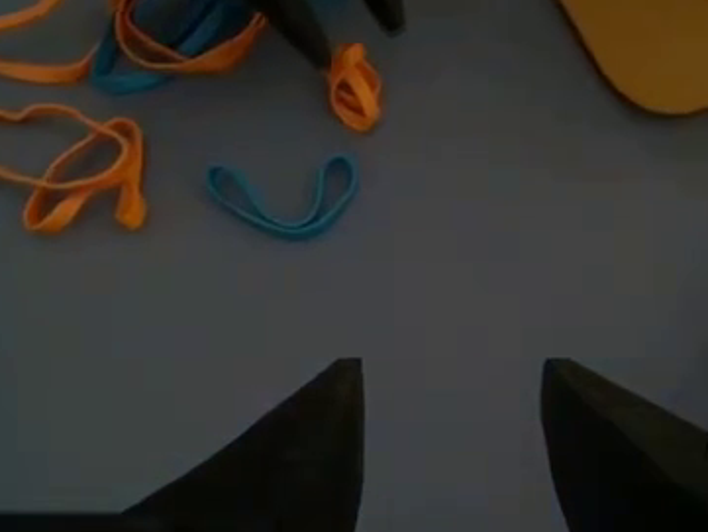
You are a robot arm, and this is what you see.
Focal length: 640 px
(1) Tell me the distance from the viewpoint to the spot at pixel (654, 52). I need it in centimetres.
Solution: 25.3 cm
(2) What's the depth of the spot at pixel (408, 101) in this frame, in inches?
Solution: 11.0 in
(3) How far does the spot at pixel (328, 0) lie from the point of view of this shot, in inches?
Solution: 11.7 in
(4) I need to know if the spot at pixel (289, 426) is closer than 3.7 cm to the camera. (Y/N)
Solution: N
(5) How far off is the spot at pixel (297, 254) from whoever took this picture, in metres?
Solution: 0.247 m
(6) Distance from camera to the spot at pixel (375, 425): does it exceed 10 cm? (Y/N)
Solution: Y
